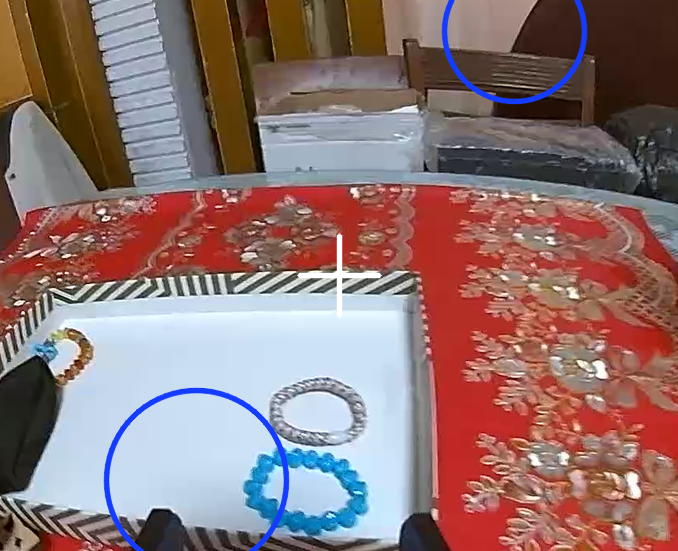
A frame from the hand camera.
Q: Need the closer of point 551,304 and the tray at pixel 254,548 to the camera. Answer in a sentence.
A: Of the two, point 551,304 and the tray at pixel 254,548, the one nearest the camera is the tray at pixel 254,548.
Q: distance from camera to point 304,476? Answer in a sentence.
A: Point 304,476 is at a depth of 262 millimeters.
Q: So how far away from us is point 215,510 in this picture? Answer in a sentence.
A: Seen from the camera, point 215,510 lies at a depth of 244 millimeters.
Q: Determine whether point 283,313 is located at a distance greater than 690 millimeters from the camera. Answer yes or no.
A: No
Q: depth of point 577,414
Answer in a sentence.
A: The camera sees point 577,414 at a depth of 294 millimeters.
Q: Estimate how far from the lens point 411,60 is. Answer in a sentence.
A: The camera sees point 411,60 at a depth of 932 millimeters.
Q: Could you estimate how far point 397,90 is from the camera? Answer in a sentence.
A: The picture puts point 397,90 at a depth of 941 millimeters.
